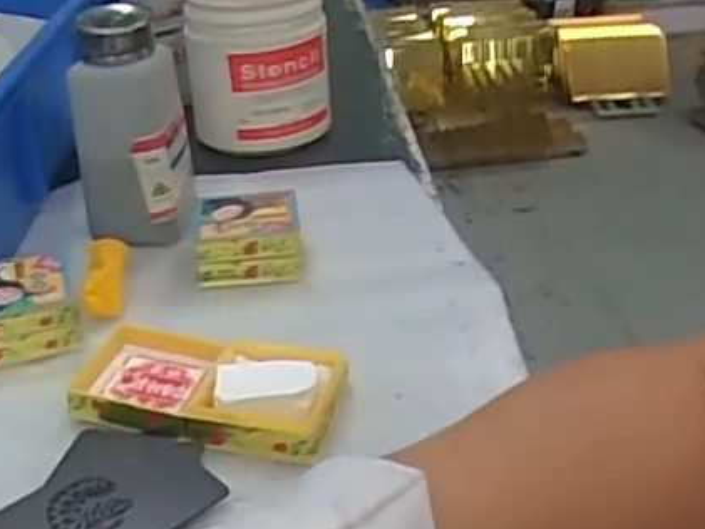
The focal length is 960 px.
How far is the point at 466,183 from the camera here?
2239 mm

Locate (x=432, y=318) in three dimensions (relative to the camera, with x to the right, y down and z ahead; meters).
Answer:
(0.038, 0.026, 0.453)

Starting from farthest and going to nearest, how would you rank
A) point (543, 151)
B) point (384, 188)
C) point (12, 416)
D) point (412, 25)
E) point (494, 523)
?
point (412, 25)
point (543, 151)
point (384, 188)
point (12, 416)
point (494, 523)

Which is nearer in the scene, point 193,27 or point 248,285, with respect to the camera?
point 248,285

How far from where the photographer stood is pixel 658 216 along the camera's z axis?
2.08 meters

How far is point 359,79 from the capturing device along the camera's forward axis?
2.867ft

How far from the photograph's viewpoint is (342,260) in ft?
1.69

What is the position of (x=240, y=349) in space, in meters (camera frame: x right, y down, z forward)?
(-0.049, 0.037, 0.419)

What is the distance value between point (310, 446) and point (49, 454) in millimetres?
107

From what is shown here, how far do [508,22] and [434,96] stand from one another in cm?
32.0

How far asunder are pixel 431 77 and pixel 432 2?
0.27 m

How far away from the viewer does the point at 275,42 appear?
60.1cm

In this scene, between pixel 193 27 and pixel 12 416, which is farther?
pixel 193 27

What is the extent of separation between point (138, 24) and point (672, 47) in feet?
7.46

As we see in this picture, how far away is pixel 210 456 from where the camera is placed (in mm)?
377

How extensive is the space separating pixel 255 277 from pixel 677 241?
5.560 feet

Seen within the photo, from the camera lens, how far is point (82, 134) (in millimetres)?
508

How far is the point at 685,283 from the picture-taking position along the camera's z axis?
1.93 meters

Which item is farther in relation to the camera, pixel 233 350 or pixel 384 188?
pixel 384 188

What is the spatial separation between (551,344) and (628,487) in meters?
1.52

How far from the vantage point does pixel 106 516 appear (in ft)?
1.13

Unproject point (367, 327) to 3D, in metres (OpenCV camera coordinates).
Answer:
(0.007, 0.029, 0.450)

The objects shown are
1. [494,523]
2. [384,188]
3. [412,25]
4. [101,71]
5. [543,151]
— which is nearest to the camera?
[494,523]
